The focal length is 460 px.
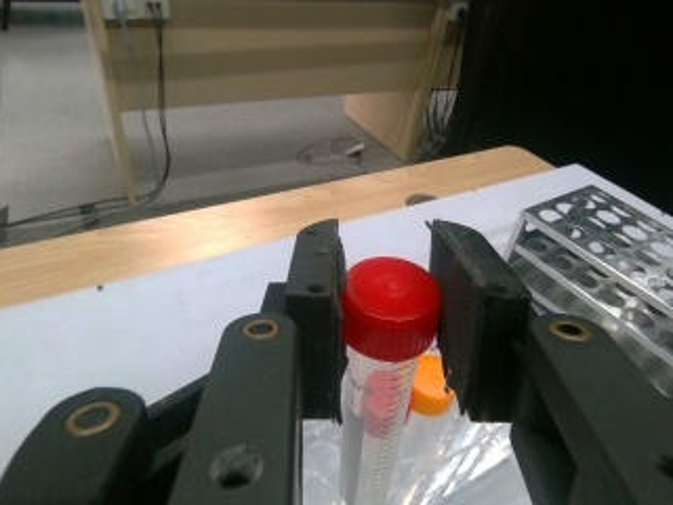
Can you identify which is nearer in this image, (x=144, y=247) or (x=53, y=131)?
(x=144, y=247)

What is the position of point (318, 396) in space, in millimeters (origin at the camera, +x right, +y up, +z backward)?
(-3, -26, -83)

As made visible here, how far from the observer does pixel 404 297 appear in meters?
0.098

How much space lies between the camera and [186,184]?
1.722m

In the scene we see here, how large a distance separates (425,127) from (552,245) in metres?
1.630

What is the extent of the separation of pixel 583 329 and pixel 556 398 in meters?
0.015

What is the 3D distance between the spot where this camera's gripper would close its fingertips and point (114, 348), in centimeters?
26.2

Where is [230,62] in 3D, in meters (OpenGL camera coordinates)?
(-0.335, 0.601, -1.439)

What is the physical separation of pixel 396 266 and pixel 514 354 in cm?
4.0

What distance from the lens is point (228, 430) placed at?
53 millimetres

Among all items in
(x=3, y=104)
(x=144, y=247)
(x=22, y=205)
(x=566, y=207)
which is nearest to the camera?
(x=566, y=207)

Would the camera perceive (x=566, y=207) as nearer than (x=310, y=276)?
No

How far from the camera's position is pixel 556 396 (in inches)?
2.44

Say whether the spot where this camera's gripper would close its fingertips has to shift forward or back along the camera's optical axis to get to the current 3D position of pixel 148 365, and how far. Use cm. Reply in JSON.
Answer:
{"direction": "forward", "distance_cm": 19.1}

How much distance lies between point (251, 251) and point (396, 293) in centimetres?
31.7

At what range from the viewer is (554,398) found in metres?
0.062

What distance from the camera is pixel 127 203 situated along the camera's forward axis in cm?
161.4

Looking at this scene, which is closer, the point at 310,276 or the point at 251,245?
the point at 310,276

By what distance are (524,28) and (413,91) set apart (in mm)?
572

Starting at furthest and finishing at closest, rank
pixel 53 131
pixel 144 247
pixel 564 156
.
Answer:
pixel 53 131 > pixel 564 156 > pixel 144 247

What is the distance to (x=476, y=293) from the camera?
0.078 meters

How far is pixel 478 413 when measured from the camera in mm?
83

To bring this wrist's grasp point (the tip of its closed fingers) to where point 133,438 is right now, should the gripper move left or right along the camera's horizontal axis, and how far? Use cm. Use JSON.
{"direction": "left", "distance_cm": 3.5}

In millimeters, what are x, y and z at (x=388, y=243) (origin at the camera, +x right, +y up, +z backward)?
(49, 9, -434)

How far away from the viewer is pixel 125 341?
0.314 m

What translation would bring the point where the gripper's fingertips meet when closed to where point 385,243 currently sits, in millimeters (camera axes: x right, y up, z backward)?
(36, 11, -322)

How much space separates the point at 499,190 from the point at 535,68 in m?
0.978
